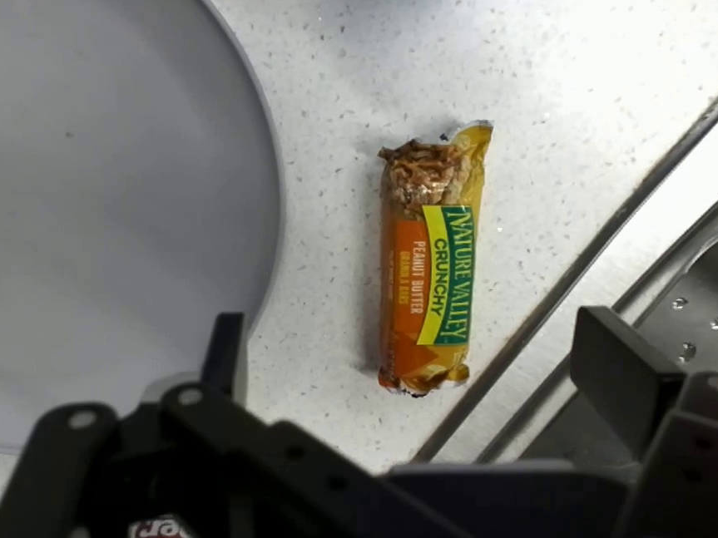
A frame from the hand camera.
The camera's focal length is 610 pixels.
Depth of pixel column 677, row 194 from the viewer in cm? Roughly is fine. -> 30cm
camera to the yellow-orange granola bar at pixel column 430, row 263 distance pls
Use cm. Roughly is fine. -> 27cm
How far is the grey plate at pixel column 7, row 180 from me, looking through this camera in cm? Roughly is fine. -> 27cm
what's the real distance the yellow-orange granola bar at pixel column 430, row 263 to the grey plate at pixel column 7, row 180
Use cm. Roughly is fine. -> 20cm
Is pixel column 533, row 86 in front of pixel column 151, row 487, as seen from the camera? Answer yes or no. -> no
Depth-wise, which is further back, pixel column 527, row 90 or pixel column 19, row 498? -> pixel column 527, row 90
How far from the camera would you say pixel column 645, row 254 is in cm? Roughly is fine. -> 31cm
